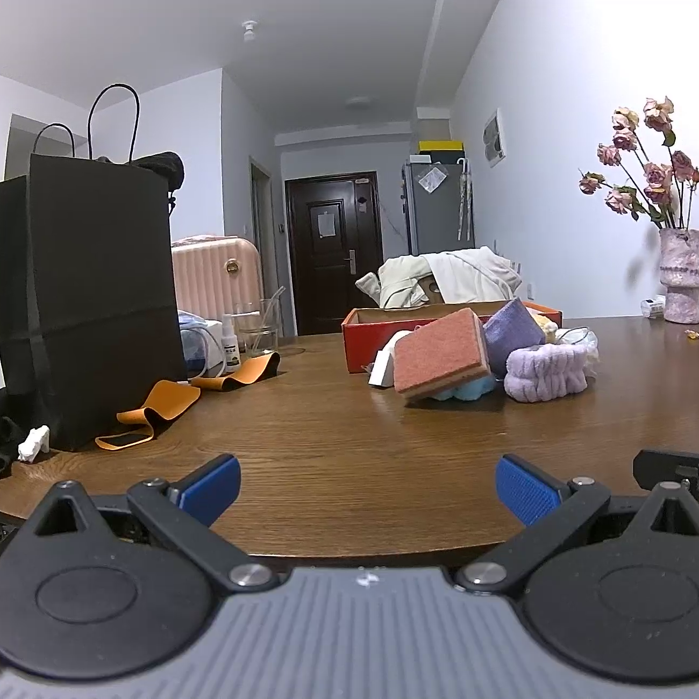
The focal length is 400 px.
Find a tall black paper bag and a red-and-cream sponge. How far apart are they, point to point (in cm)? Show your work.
Tall black paper bag: at (83, 301), depth ≈ 36.1 cm
Red-and-cream sponge: at (438, 352), depth ≈ 40.9 cm
Offset in the image plane ≈ 39.2 cm
Depth offset = 40.9 - 36.1 = 4.8 cm
Distance = sqrt(offset in the image plane^2 + depth offset^2) = sqrt(39.2^2 + 4.8^2) = 39.5 cm
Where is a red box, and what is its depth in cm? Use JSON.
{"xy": [365, 344], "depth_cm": 56.9}
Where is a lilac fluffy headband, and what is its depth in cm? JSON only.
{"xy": [546, 372], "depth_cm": 39.2}
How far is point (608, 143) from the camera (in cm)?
109.0
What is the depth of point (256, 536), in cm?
22.1
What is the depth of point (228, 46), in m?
2.178
